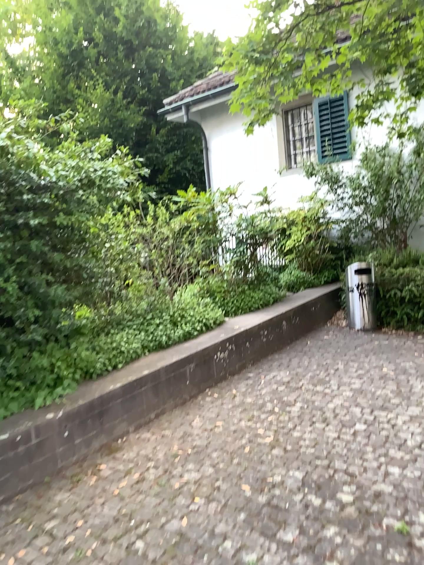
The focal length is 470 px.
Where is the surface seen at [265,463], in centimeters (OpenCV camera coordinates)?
(33, 114, 294)

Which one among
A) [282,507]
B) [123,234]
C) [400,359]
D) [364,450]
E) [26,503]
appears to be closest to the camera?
[282,507]

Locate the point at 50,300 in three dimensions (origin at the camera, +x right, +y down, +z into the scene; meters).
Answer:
(-1.12, 0.13, 3.25)

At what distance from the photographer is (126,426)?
3.53m

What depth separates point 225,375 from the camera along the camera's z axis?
15.5 ft

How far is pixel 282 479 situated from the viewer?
273 cm

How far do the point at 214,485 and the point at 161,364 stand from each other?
1.42m

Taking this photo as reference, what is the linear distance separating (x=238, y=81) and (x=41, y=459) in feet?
10.3

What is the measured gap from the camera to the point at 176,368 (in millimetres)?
4078

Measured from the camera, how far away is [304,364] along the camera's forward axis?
16.0 feet

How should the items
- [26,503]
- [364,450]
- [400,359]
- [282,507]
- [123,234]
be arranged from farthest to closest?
[400,359] → [123,234] → [364,450] → [26,503] → [282,507]

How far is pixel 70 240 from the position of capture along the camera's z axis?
338 cm

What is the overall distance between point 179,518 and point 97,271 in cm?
196

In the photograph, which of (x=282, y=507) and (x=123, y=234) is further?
(x=123, y=234)

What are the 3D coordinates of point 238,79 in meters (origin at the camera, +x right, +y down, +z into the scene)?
(0.21, -1.65, 3.84)

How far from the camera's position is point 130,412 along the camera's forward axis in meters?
3.56

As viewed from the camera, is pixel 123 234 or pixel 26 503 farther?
pixel 123 234

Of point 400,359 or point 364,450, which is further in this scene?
point 400,359

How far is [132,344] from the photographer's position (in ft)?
13.6

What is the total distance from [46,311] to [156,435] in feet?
3.91

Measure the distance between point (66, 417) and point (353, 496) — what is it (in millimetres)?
1825

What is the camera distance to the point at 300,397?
13.1 feet

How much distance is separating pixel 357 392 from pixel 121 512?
90.8 inches
